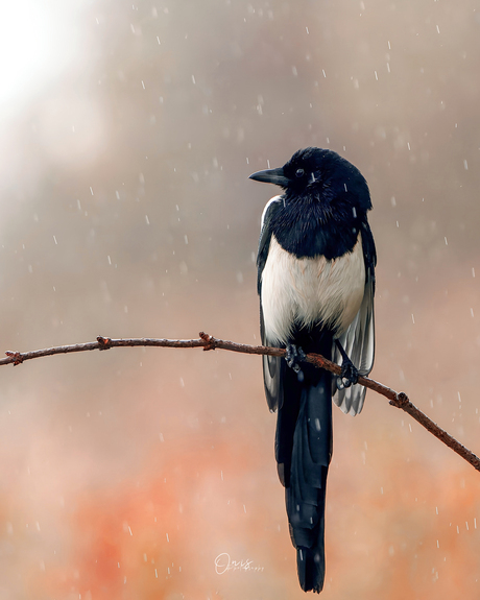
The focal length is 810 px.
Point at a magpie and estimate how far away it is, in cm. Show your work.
Position in the image: (315, 322)
Endpoints: (306, 589), (318, 150)
Size in the image = sqrt((318 - 306)**2 + (589 - 150)**2) = 439 px
True size ~ 41.0 cm
Depth = focal length * true size / size in the image = 810 * 41.0 / 439 = 75.6 cm
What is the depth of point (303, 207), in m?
0.748
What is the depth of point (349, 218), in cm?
73.9
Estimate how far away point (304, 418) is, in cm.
75.1
